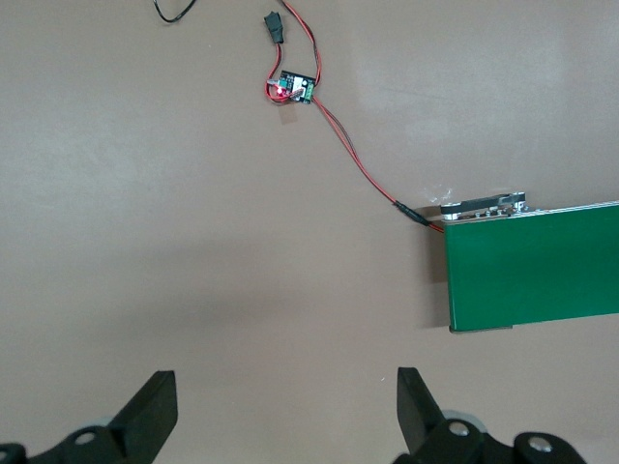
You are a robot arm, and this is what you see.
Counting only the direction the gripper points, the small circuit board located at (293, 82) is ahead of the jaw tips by 38 cm.
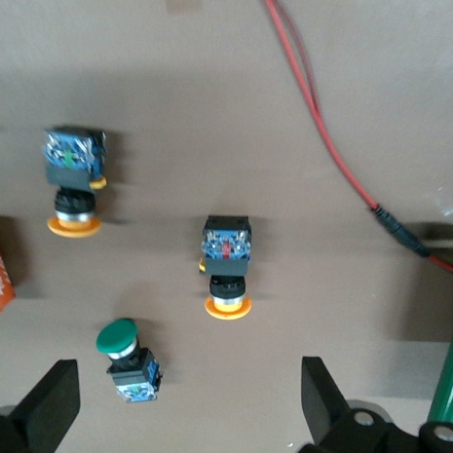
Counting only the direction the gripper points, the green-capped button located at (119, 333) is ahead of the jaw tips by 17 cm.
